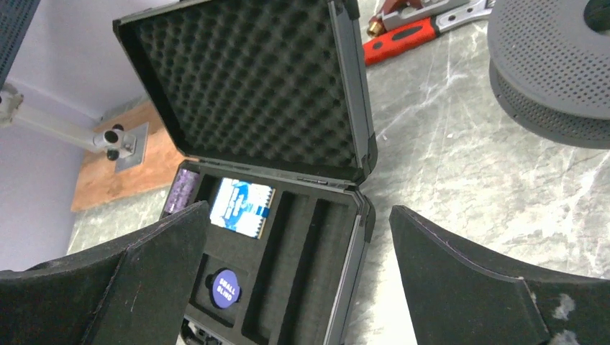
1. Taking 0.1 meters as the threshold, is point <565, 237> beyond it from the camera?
yes
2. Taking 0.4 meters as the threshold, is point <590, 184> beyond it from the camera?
no
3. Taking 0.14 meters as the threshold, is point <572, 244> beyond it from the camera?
yes
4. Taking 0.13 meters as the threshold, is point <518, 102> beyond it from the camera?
yes
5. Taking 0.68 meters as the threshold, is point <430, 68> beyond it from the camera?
no
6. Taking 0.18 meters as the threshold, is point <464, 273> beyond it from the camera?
no
